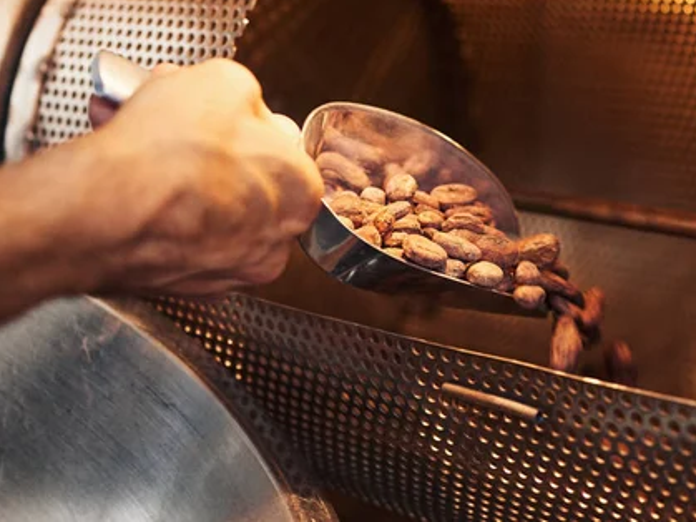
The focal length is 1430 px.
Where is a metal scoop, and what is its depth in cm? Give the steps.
Position in the image: (371, 155)
Edge pixels: (102, 52), (544, 311)
Size in pixels = √((544 - 102)² + (311 - 52)²) = 512 px
True size ≈ 22.0 cm
Distance from the camera = focal length · true size / size in pixels = 1430 · 22.0 / 512 = 61.4 cm
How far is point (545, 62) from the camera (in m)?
0.852
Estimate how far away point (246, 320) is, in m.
0.631
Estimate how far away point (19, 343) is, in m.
0.596
